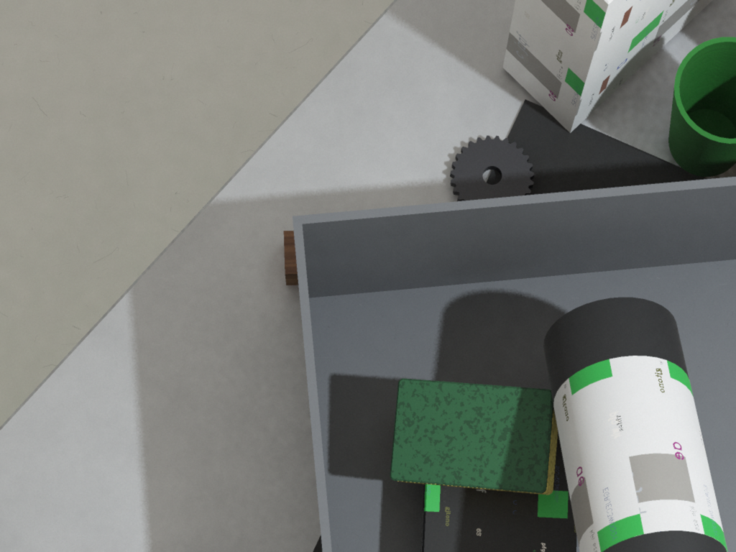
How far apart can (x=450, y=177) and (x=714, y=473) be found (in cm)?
24.2

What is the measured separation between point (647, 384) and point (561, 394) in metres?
0.05

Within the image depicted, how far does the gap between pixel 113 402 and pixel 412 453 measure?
0.20 m

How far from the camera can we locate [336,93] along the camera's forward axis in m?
1.43

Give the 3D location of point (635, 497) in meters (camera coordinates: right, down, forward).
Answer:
(0.138, 0.115, 1.187)

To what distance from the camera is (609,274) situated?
140.0 cm

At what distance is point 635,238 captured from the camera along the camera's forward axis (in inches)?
52.40

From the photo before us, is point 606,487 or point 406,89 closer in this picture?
point 606,487

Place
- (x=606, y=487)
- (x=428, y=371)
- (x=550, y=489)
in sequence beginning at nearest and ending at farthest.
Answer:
(x=606, y=487)
(x=550, y=489)
(x=428, y=371)

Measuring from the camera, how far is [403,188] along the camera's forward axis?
4.643ft

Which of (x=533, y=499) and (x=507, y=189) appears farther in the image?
(x=507, y=189)

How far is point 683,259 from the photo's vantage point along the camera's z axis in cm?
138.9

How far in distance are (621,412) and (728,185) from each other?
137mm

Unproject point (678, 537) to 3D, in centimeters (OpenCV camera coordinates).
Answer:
(15.8, 13.3, 117.2)

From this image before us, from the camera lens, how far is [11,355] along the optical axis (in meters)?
2.12

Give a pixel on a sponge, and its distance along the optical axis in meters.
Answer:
(474, 436), 1.294 meters

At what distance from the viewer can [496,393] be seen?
1.29 metres

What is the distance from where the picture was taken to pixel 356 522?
53.58 inches
